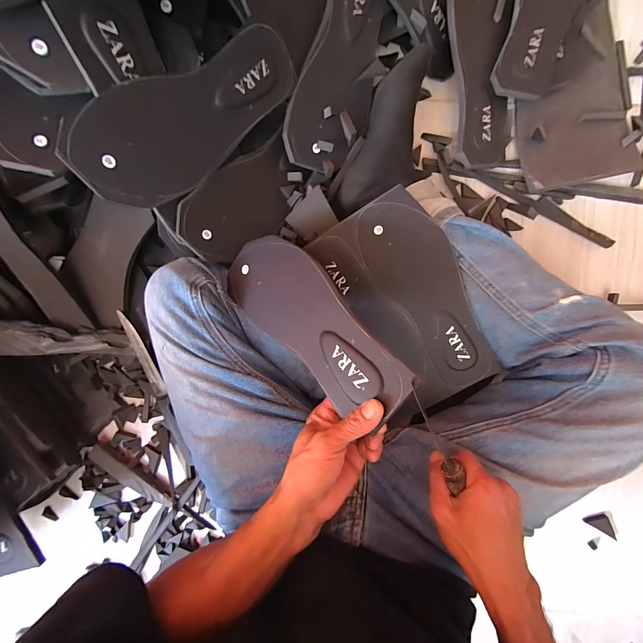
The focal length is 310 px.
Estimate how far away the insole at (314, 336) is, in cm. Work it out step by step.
Edges: (242, 248), (396, 411)
Physical size ≈ 23.4 cm
Size in the image = √((396 - 242)² + (411 - 248)²) = 224 px
Distance from the camera = focal length · physical size / size in the image = 310 · 23.4 / 224 = 32.4 cm
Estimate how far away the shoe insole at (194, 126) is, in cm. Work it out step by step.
Edges: (73, 172), (295, 71)
Physical size ≈ 26.1 cm
Size in the image = √((295 - 73)² + (172 - 71)²) = 244 px
Distance from the camera = focal length · physical size / size in the image = 310 · 26.1 / 244 = 33.2 cm
